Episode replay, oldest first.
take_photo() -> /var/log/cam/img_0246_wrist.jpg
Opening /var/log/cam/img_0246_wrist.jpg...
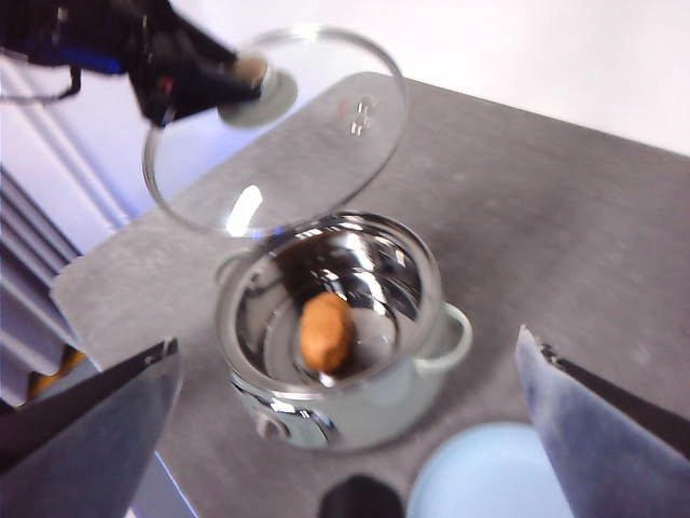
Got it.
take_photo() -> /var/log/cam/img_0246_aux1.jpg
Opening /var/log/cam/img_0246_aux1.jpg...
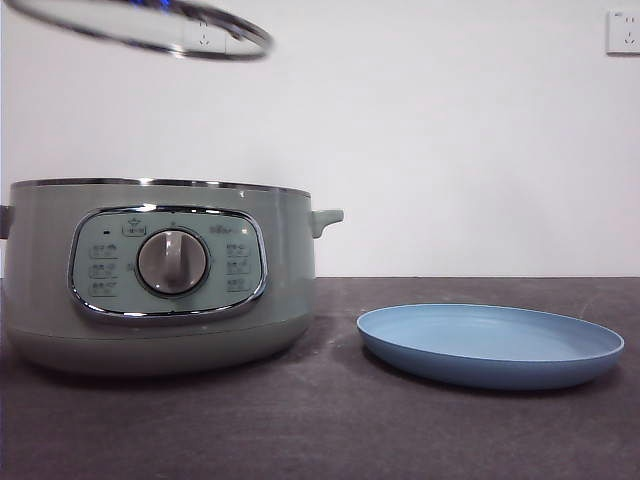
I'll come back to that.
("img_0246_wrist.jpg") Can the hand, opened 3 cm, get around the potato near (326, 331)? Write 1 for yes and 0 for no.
0
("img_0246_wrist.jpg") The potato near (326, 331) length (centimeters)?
Physically, the potato near (326, 331) is about 8.9 cm in length.
